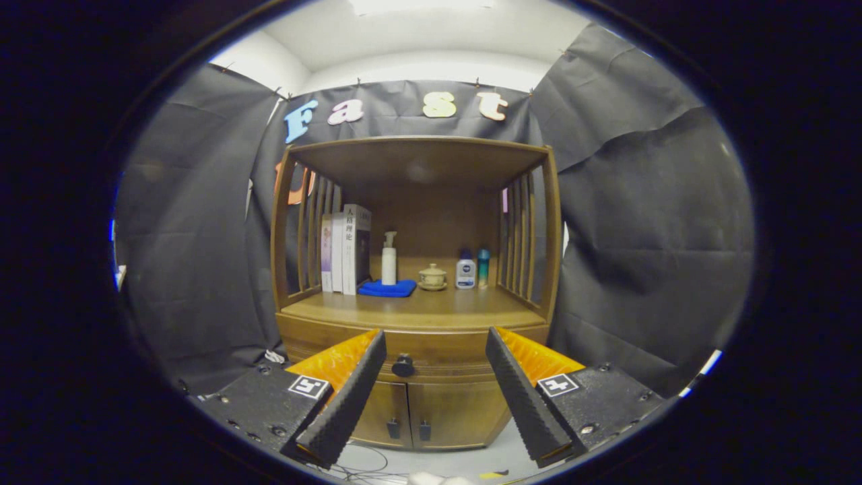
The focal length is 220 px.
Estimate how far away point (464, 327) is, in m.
0.364
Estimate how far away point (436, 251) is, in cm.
70.3
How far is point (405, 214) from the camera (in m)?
0.699
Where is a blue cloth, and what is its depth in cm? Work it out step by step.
Pixel: (372, 288)
Edges: (357, 289), (414, 288)
Apparent size = √((414 − 357)² + (289 − 288)²) = 57 px
Real size ≈ 15.6 cm
Distance from the camera = focal length × real size ÷ apparent size = 220 × 15.6 ÷ 57 = 60.2 cm
